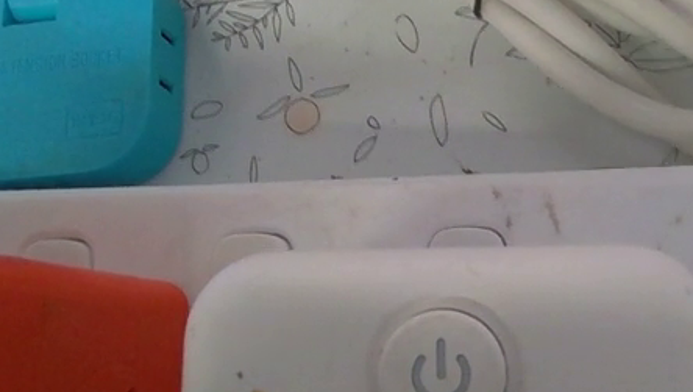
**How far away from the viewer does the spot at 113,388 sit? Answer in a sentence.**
The spot at 113,388 has a depth from the camera of 10.9 cm.

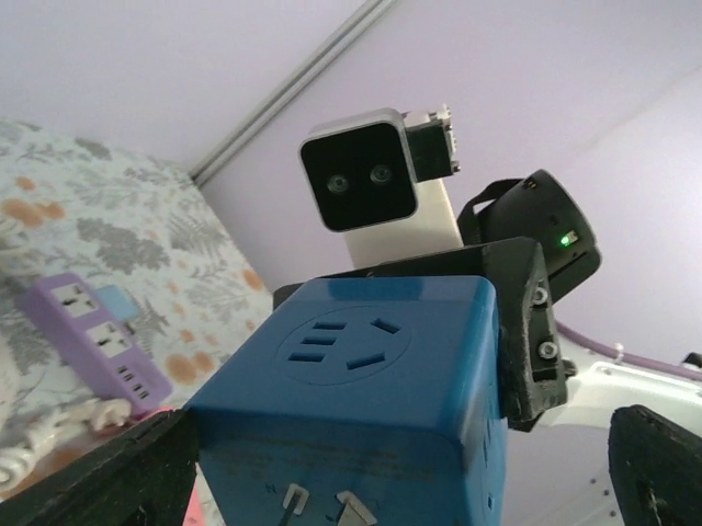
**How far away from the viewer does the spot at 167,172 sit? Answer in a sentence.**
The spot at 167,172 has a depth from the camera of 86.1 cm.

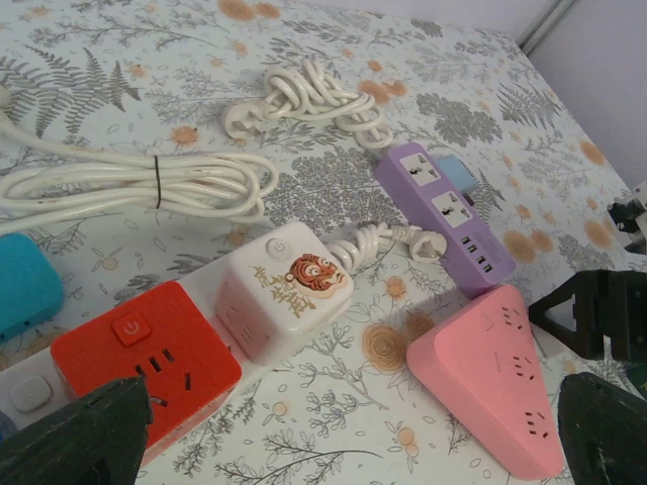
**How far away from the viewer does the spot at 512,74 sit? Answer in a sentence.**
The spot at 512,74 has a depth from the camera of 66.9 cm.

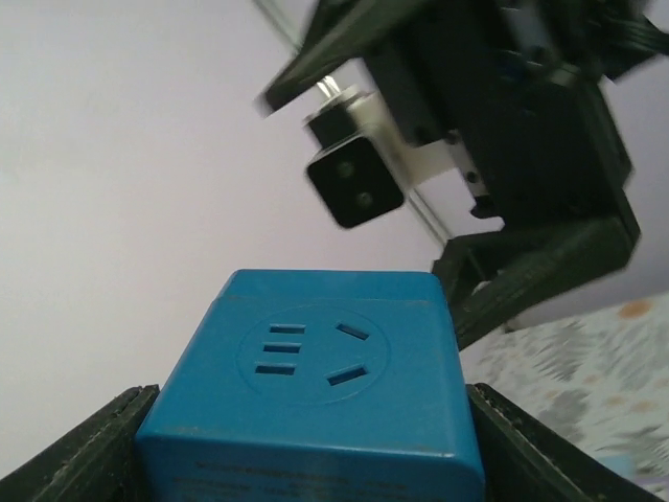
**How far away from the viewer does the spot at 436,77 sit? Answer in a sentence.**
The spot at 436,77 has a depth from the camera of 17.7 cm.

